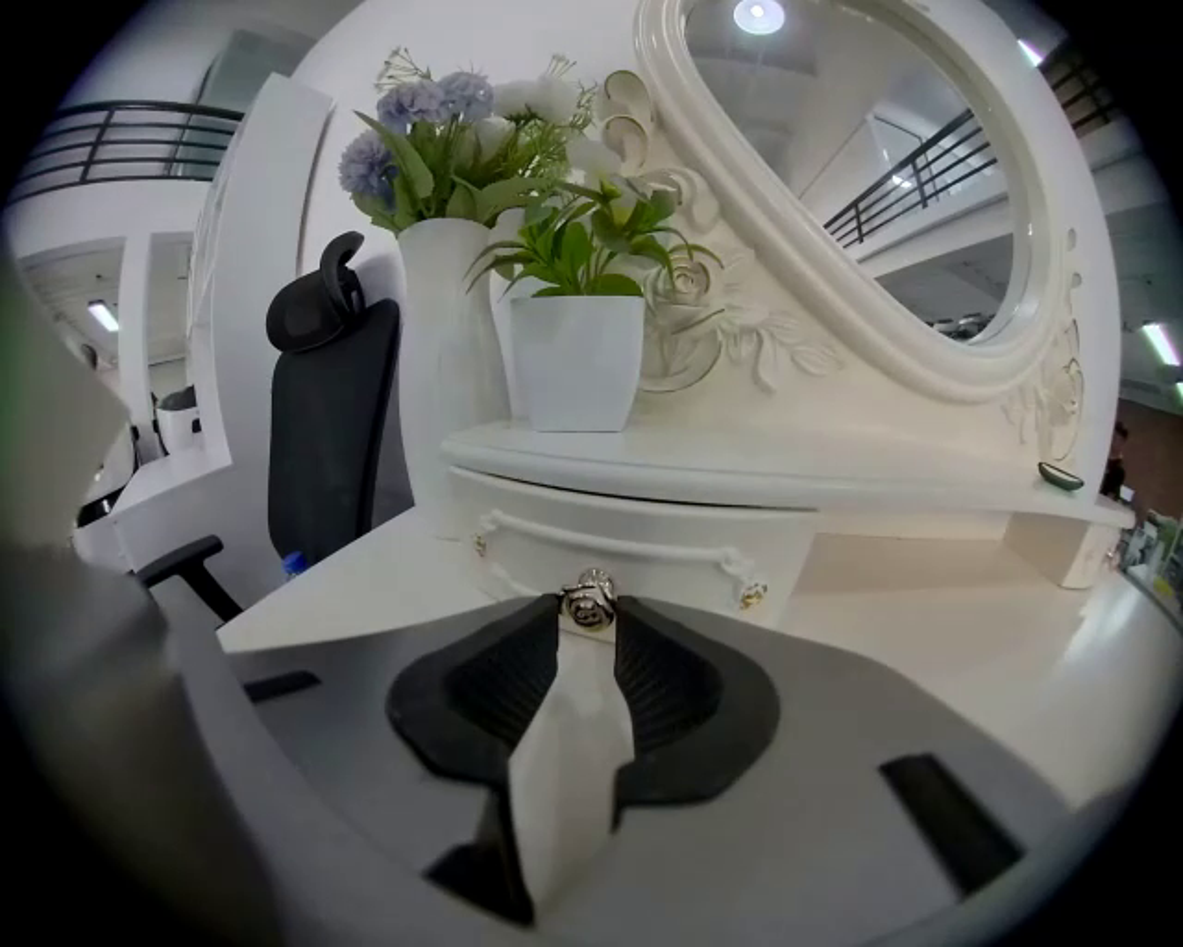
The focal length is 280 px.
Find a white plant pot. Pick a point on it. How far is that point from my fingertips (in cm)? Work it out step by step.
Where the fingertips would meet: at (574, 595), depth ~ 10.7 cm
White plant pot: at (577, 346), depth ~ 12.5 cm
Forward = object depth - fingertip depth = 12.5 - 10.7 = 1.8 cm
Right of the fingertips ~ 0.1 cm
Down from the fingertips ~ -10.8 cm
Total distance = sqrt(forward**2 + right**2 + down**2) = sqrt(1.8**2 + 0.1**2 + (-10.8)**2) = 10.9 cm
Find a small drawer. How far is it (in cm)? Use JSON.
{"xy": [729, 561], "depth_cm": 10.9}
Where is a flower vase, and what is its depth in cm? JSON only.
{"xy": [450, 354], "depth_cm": 17.1}
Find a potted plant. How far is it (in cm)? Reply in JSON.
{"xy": [601, 317], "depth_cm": 12.0}
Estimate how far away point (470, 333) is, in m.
0.175
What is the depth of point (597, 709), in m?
0.098
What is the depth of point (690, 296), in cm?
16.9
